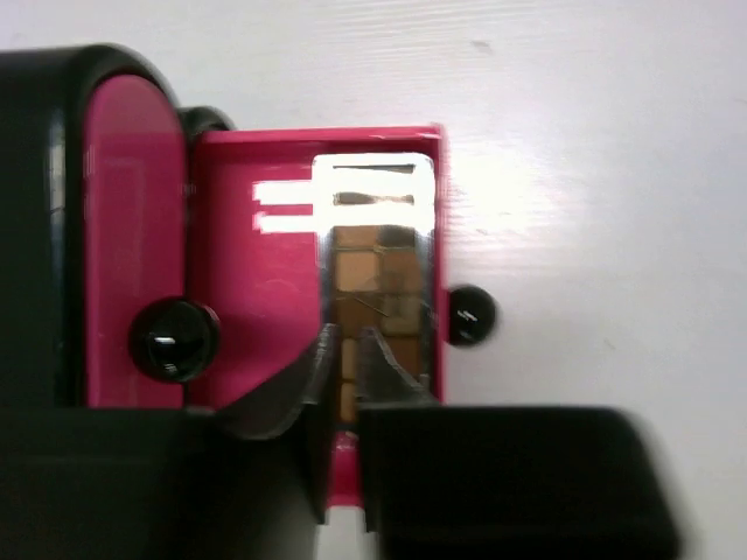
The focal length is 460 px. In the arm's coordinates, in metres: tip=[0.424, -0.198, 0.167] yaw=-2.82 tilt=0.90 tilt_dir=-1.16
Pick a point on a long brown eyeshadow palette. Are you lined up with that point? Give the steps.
Long brown eyeshadow palette: pixel (375, 210)
Where the gripper would land if lowered straight down: (371, 321)
Gap right in the picture ≈ 0.003 m
Gap up in the picture ≈ 0.052 m
Picture right, in the arm's axes = (cos(yaw), sin(yaw)) = (cos(-2.82), sin(-2.82)) = (-0.949, -0.316)
Picture up, in the arm's axes = (-sin(yaw), cos(yaw)) = (0.316, -0.949)
Move = gap right × picture right + gap up × picture up = 0.003 × (-0.949, -0.316) + 0.052 × (0.316, -0.949) = (0.014, -0.050) m
New position = tip + move = (0.424, -0.198) + (0.014, -0.050) = (0.438, -0.248) m
Distance to move = √(0.014² + (-0.050)²) = 0.052 m
Lined up (within 0.02 m)? 0.052 ≥ 0.02, so no
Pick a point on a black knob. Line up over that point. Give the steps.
Black knob: pixel (175, 333)
Where the gripper would land if lowered straight down: (371, 321)
Gap right in the picture ≈ -0.058 m
Gap up in the picture ≈ 0.000 m
Picture right, in the arm's axes = (cos(yaw), sin(yaw)) = (cos(-2.82), sin(-2.82)) = (-0.949, -0.316)
Picture up, in the arm's axes = (-sin(yaw), cos(yaw)) = (0.316, -0.949)
Move = gap right × picture right + gap up × picture up = -0.058 × (-0.949, -0.316) + 0.000 × (0.316, -0.949) = (0.055, 0.018) m
New position = tip + move = (0.424, -0.198) + (0.055, 0.018) = (0.479, -0.180) m
Distance to move = √(0.055² + 0.018²) = 0.058 m
Lined up before moving (within 0.02 m)? 0.058 ≥ 0.02, so no
